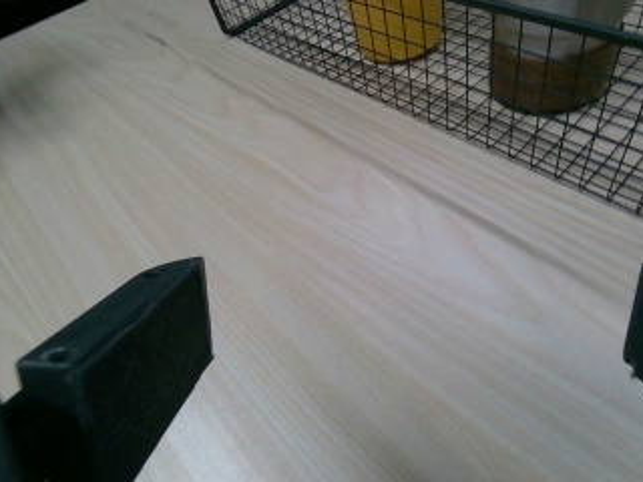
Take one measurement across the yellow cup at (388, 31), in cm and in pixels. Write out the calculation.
Real span ≈ 5.8 cm
Edges: (356, 31), (441, 31)
Span in the image = 441 - 356 = 85 px
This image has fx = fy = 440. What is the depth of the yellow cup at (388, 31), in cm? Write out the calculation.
Depth = focal length * real span / span in the image = 440 * 5.8 / 85 = 30.0 cm
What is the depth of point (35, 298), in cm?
22.3
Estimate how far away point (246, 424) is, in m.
0.17
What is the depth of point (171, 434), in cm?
16.7
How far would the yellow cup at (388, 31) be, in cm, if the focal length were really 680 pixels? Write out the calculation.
Depth = focal length * real span / span in the image = 680 * 5.8 / 85 = 46.4 cm
